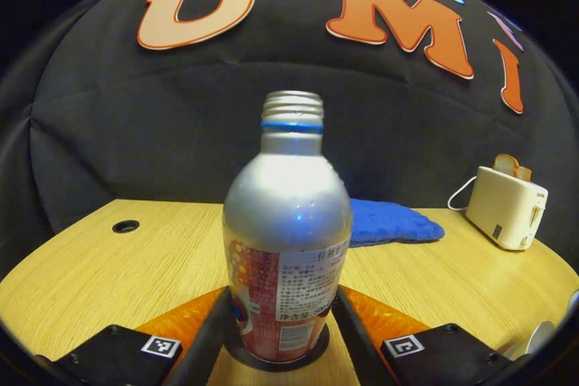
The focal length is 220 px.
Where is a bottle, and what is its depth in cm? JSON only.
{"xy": [286, 210], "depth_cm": 8.0}
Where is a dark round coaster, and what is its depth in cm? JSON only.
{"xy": [244, 357], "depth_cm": 12.9}
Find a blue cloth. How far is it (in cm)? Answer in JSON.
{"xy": [388, 222], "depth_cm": 32.9}
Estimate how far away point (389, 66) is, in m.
0.316
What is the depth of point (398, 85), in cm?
33.9
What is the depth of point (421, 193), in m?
0.467
